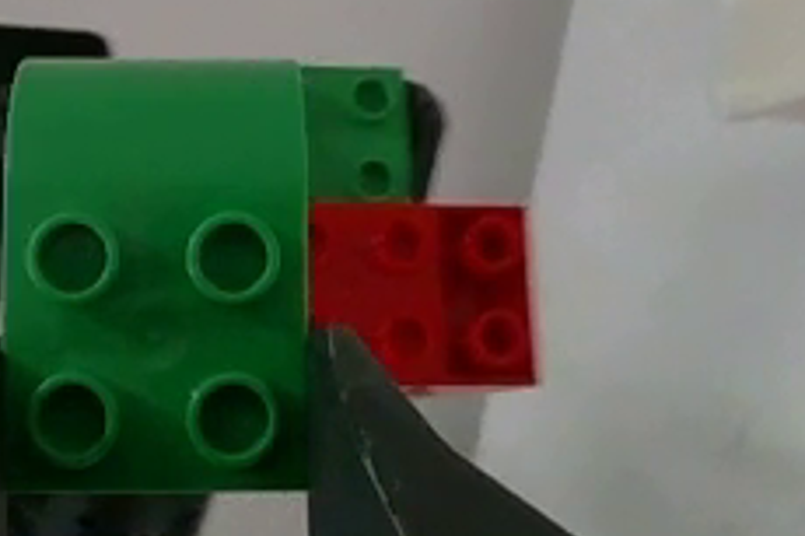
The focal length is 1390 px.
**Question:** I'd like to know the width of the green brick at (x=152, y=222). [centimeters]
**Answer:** roughly 3.1 cm

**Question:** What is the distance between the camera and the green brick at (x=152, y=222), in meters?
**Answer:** roughly 0.140 m

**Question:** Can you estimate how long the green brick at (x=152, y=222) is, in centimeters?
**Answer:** roughly 4.4 cm

